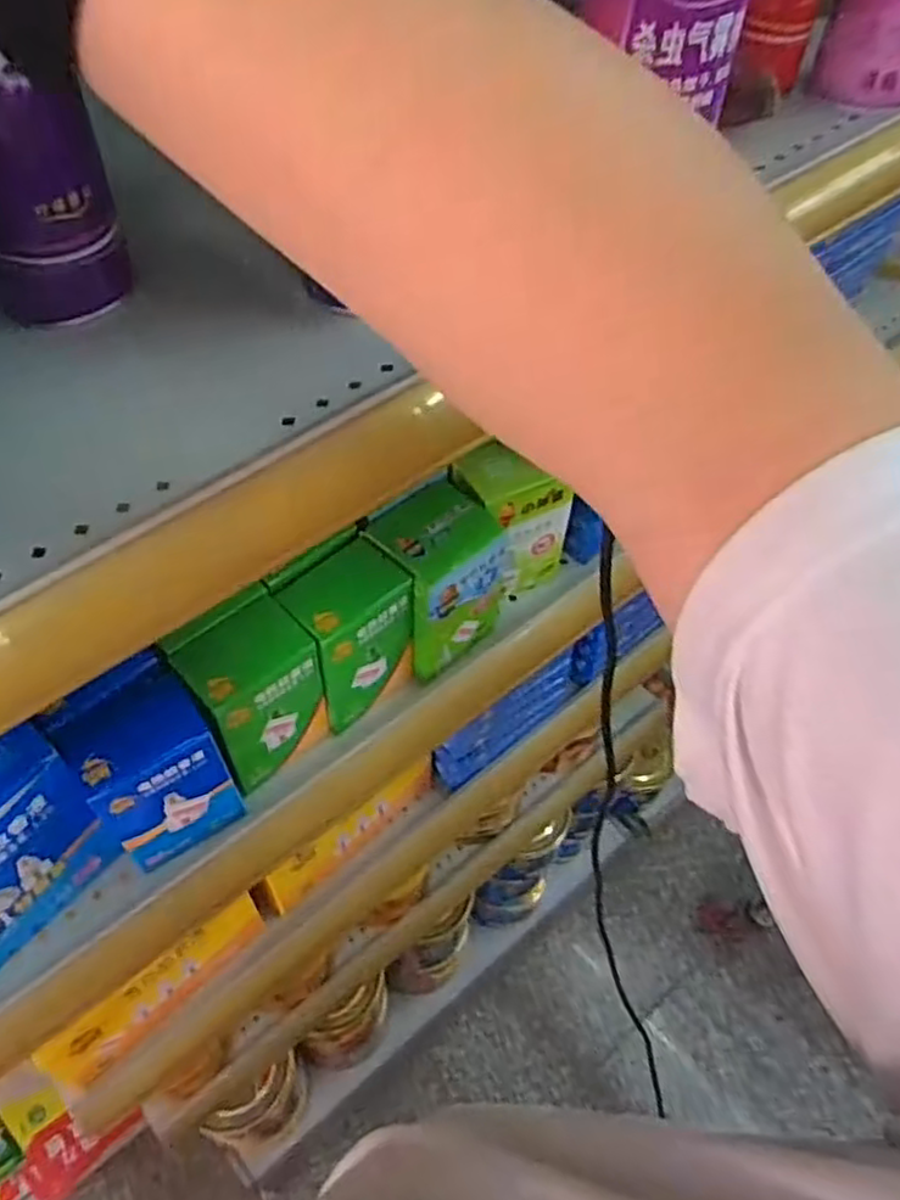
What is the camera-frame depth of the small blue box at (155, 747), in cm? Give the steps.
Edge pixels: (95, 679), (198, 844)
Actual size across the line of sight ≈ 10.7 cm
Size in pixels = √((198 - 95)² + (844 - 679)²) = 195 px
Focal length ≈ 810 px
Distance = focal length · actual size / size in pixels = 810 · 10.7 / 195 = 44.4 cm
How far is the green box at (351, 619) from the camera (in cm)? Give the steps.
Edge pixels: (306, 558), (372, 709)
Actual size across the line of sight ≈ 10.0 cm
Size in pixels = √((372 - 306)² + (709 - 558)²) = 165 px
Distance = focal length · actual size / size in pixels = 810 · 10.0 / 165 = 49.1 cm
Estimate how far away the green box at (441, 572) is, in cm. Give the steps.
Edge pixels: (417, 490), (474, 646)
Actual size across the line of sight ≈ 10.4 cm
Size in pixels = √((474 - 417)² + (646 - 490)²) = 166 px
Distance = focal length · actual size / size in pixels = 810 · 10.4 / 166 = 50.7 cm
